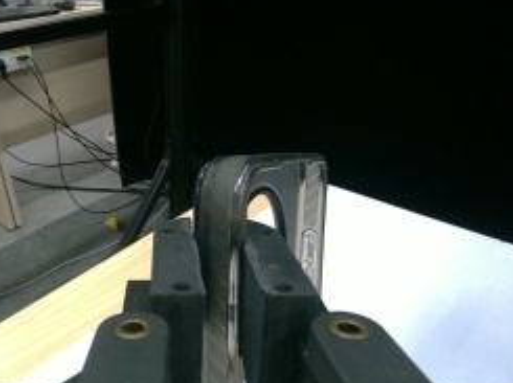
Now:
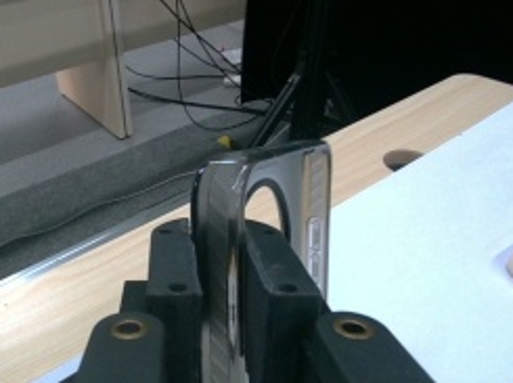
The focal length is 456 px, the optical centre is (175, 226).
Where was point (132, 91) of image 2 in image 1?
[21, 180]
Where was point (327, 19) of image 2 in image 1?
[183, 112]
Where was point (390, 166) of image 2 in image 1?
hidden
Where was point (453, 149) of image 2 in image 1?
hidden
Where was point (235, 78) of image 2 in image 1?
[114, 164]
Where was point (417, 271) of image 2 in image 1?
hidden
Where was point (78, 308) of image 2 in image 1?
out of view
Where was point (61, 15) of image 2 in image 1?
out of view
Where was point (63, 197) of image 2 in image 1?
out of view
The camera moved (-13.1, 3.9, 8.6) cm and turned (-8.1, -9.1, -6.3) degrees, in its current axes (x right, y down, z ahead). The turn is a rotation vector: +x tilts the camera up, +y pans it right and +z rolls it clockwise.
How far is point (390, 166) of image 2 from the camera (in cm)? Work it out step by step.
In image 1: hidden, so can't triangulate
Depth: about 44.4 cm
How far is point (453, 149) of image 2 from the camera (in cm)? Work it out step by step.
In image 1: hidden, so can't triangulate
Depth: about 42.3 cm
